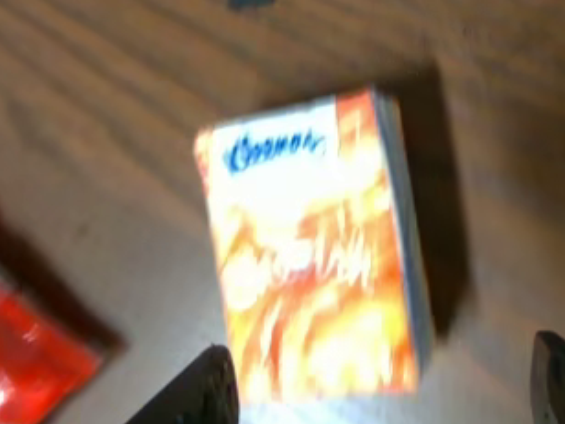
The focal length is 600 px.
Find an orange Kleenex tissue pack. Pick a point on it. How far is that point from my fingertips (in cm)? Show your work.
Where the fingertips would meet: at (367, 392), depth ≈ 9.5 cm
Orange Kleenex tissue pack: at (303, 166), depth ≈ 14.9 cm
Ahead = object depth − fingertip depth = 14.9 − 9.5 = 5.4 cm
Right of the fingertips ≈ -1.6 cm
Down from the fingertips ≈ -3.7 cm
Distance = √(ahead² + right² + down²) = √(5.4² + (-1.6)² + (-3.7)²) = 6.7 cm
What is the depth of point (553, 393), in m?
0.08
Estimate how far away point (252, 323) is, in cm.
15.4
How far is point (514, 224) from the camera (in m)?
0.17
